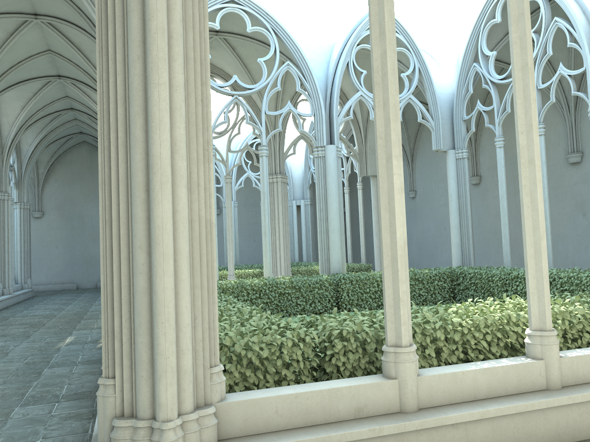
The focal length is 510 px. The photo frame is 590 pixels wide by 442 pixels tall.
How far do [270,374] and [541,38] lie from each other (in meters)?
10.4

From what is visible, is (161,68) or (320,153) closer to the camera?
(161,68)

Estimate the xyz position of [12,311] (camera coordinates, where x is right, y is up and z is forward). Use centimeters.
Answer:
(-884, -282, 1601)

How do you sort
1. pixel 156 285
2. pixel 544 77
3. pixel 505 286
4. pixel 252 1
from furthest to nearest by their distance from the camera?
pixel 544 77, pixel 252 1, pixel 505 286, pixel 156 285

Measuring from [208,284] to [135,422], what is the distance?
90cm

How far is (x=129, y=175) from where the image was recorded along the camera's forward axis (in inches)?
120

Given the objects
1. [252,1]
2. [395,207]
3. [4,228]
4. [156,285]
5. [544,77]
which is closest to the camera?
[156,285]

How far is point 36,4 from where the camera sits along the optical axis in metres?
12.4

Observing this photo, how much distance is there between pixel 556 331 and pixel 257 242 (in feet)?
85.7

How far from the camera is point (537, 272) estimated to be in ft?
13.3

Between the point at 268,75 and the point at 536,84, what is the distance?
8007mm

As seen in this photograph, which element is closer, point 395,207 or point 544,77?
point 395,207

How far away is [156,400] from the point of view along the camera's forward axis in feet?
9.49

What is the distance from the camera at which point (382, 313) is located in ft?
15.9

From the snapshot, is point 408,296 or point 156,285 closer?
point 156,285

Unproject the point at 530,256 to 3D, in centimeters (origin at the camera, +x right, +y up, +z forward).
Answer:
(188, -28, 409)

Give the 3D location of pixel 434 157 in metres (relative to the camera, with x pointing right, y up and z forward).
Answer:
(6.11, 2.76, 22.33)

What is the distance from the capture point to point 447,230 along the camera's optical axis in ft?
70.7

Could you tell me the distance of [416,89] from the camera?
58.5 ft

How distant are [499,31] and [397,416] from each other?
12.6 m

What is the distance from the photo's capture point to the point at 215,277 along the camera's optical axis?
3308mm

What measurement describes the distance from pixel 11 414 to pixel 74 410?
60cm

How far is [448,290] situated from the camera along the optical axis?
1233cm
